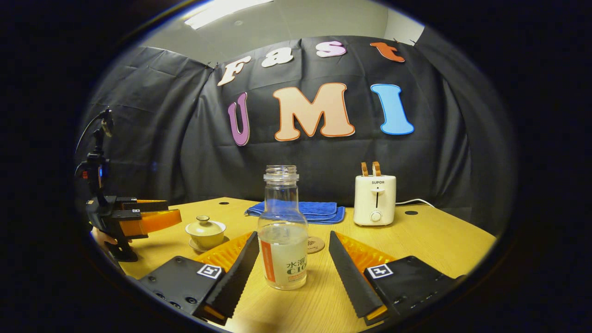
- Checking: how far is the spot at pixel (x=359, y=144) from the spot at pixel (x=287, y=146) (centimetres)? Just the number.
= 32.5
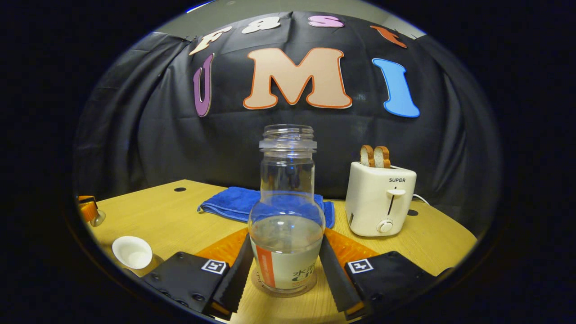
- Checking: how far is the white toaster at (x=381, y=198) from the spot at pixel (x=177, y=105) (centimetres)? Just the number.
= 97.2
